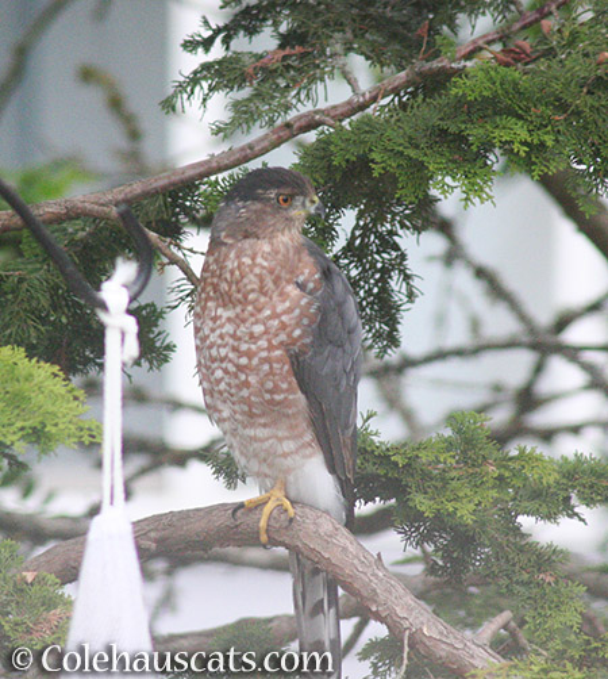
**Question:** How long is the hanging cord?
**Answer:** 16.0 cm end to end.

